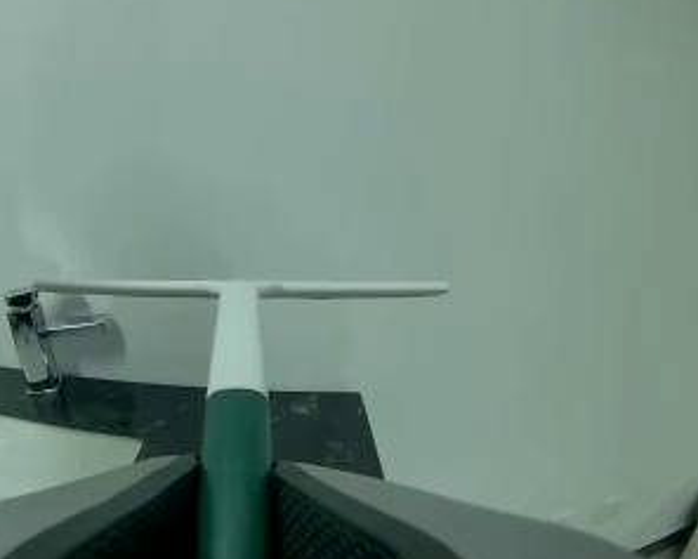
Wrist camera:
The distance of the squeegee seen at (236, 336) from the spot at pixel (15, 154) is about fifty-two centimetres.
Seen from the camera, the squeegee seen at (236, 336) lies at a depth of twelve centimetres.
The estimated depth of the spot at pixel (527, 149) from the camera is forty-six centimetres.
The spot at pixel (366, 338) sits fifty centimetres from the camera.
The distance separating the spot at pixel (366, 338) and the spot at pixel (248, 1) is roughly forty-six centimetres.
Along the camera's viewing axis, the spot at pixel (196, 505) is eight centimetres out.
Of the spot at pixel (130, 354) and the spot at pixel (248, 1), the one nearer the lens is the spot at pixel (248, 1).
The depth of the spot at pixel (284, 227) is forty-four centimetres.
